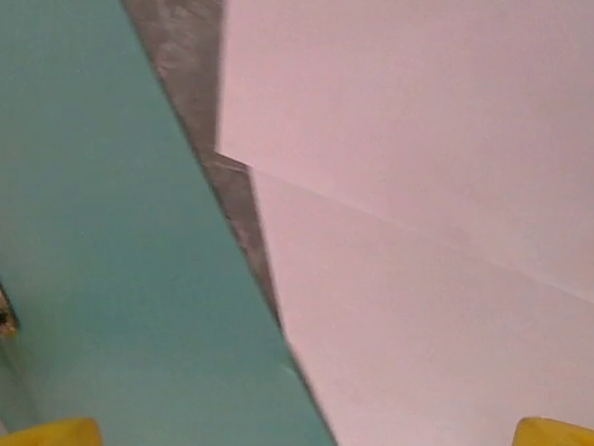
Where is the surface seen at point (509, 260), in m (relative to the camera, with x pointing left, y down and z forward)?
(-0.050, 0.009, 0.122)

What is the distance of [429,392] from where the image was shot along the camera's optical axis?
0.147 metres

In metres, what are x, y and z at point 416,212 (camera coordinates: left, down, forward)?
(-0.030, -0.002, 0.133)

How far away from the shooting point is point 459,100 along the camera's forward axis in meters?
0.118

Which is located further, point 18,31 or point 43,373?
point 43,373

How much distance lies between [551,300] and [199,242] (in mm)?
116

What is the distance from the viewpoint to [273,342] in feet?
0.590

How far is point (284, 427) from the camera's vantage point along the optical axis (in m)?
0.190

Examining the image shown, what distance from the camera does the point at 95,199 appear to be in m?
0.219

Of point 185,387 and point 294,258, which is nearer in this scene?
point 294,258

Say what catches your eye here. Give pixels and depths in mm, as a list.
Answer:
- sheets [475, 127]: 118 mm

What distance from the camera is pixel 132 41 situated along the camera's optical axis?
0.176 meters

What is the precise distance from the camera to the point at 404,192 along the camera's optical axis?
0.134 m

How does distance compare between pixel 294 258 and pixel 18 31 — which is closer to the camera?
pixel 294 258

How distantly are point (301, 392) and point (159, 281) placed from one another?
0.073 meters

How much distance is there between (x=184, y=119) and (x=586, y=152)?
0.119 meters

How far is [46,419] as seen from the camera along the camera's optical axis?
0.339 meters

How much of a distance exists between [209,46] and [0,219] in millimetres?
188
